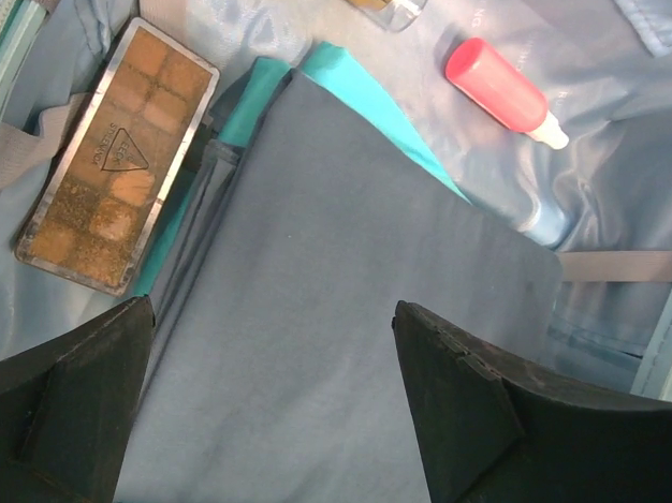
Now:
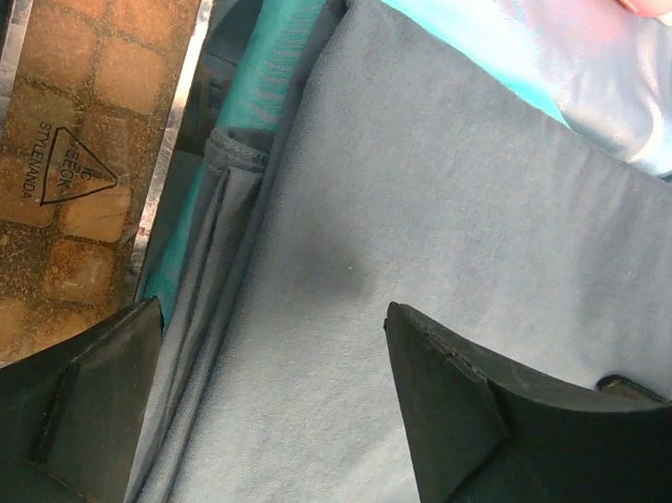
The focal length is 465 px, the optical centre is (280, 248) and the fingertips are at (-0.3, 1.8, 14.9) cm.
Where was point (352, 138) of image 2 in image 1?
[292, 152]
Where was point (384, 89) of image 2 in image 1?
[313, 127]
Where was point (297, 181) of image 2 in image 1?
[256, 171]
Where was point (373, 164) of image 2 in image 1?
[306, 171]
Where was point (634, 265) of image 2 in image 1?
[494, 280]
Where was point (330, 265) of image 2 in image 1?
[275, 231]
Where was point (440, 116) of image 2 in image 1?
[351, 152]
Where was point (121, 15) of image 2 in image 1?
[166, 76]
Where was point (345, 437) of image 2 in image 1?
[283, 378]
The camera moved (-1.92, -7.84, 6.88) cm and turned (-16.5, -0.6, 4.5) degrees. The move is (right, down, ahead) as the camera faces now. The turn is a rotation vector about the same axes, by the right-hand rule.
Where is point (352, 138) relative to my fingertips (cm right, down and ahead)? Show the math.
In image 1: (292, 152)
Lens distortion: small
Without the rotation = (292, 152) rotated by (16.5, 0.6, -4.5) degrees = (284, -2)
Disparity in y = -2 − 138 = -140 px
Pixels from centre = -2 − 248 = -250 px
Depth = (focal length × move down − pixels from centre × move ahead) / disparity = (465 × (-7.84) − (-250) × 6.88) / (-140) = (-3645.6 − (-1720)) / (-140) = -1925.6 / (-140) = 13.8 cm
Right of the camera = (x − centre x) × depth / focal length = (352 − 280) × 13.8 / 465 = 2.1 cm
Down from the camera = (y − centre y) × depth / focal length = (138 − 248) × 13.8 / 465 = -3.3 cm
Offset = (right, down, depth) − fingertips = (2.1, -3.3, 13.8) − (-0.3, 1.8, 14.9) = (2.4, -5.1, -1.1) cm
Is that point where the fingertips would close? no
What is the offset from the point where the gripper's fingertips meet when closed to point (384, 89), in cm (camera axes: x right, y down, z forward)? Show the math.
In image 1: (313, 127)
Lens distortion: small
Without the rotation = (313, 127) rotated by (16.5, 0.6, -4.5) degrees = (306, -35)
Disparity in y = -35 − 89 = -124 px
Pixels from centre = -35 − 248 = -283 px
Depth = (focal length × move down − pixels from centre × move ahead) / disparity = (465 × (-7.84) − (-283) × 6.88) / (-124) = (-3645.6 − (-1947.04)) / (-124) = -1698.56 / (-124) = 13.7 cm
Right of the camera = (x − centre x) × depth / focal length = (384 − 280) × 13.7 / 465 = 3.1 cm
Down from the camera = (y − centre y) × depth / focal length = (89 − 248) × 13.7 / 465 = -4.7 cm
Offset = (right, down, depth) − fingertips = (3.1, -4.7, 13.7) − (-0.3, 1.8, 14.9) = (3.4, -6.5, -1.2) cm
Is that point where the fingertips would close? no
